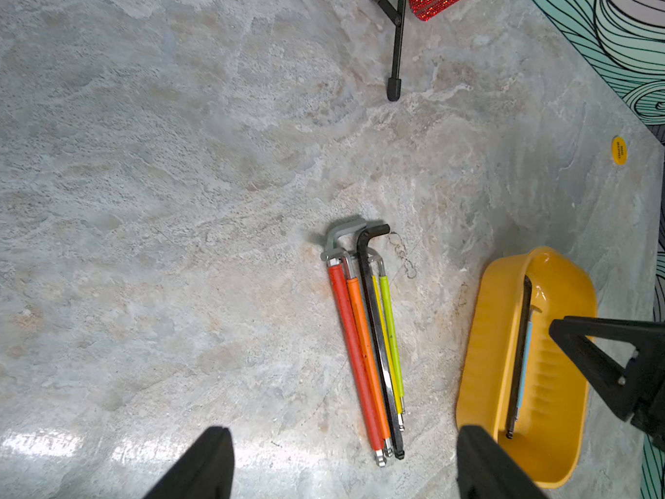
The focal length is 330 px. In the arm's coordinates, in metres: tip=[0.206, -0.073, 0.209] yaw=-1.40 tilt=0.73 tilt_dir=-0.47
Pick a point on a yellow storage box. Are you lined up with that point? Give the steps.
Yellow storage box: at (542, 447)
Spot straight below the gripper: (228, 340)
Gap right in the picture ≈ 0.380 m
Gap up in the picture ≈ -0.149 m
Picture right, in the arm's axes = (cos(yaw), sin(yaw)) = (cos(-1.40), sin(-1.40)) = (0.170, -0.985)
Picture up, in the arm's axes = (-sin(yaw), cos(yaw)) = (0.985, 0.170)
Move = gap right * picture right + gap up * picture up = 0.380 * (0.170, -0.985) + (-0.149) * (0.985, 0.170) = (-0.082, -0.400) m
Target = tip + move = (0.206, -0.073) + (-0.082, -0.400) = (0.124, -0.473) m
Distance to move = sqrt((-0.082)^2 + (-0.400)^2) = 0.408 m
Lined up (within 0.02 m)? 0.408 >= 0.02, so no
